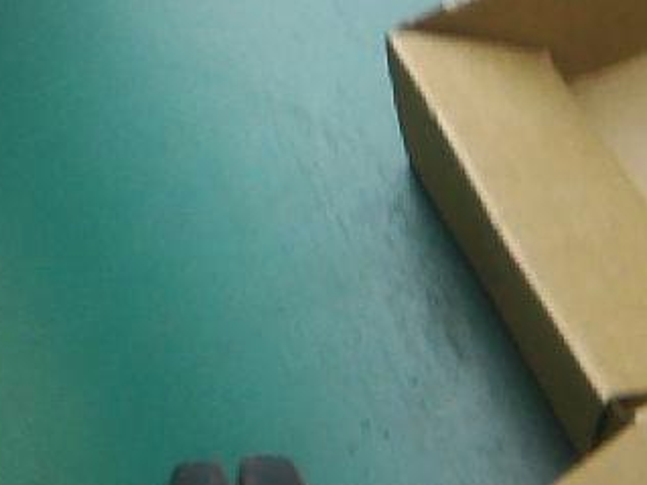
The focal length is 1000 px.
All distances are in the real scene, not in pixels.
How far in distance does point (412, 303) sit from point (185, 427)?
12.0cm

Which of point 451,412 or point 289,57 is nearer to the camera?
point 451,412

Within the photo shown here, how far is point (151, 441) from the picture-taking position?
458 mm

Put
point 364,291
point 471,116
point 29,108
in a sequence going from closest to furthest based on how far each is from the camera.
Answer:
1. point 471,116
2. point 364,291
3. point 29,108

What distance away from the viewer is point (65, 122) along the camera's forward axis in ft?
1.786

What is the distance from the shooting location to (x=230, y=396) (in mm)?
462

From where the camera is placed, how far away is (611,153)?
0.485 m

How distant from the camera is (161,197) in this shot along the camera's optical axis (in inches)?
20.24

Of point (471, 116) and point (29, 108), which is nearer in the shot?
point (471, 116)

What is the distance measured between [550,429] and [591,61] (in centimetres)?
18.1

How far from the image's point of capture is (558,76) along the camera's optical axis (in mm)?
479

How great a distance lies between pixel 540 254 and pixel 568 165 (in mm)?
75

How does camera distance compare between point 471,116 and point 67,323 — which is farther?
point 67,323

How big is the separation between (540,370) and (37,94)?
0.316 metres

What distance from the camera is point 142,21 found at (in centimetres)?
56.8

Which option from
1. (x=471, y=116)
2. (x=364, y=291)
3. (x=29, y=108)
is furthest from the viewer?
(x=29, y=108)

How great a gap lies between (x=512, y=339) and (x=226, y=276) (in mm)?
138

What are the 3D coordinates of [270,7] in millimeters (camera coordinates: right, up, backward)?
(-29, 130, -558)

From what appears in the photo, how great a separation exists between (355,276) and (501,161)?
11.2 centimetres

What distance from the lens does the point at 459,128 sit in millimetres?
392

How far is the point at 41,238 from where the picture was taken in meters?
0.513

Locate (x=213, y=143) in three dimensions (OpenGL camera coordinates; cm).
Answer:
(-5.7, 5.2, -52.5)

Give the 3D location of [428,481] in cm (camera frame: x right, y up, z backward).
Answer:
(4.5, -10.2, -43.3)
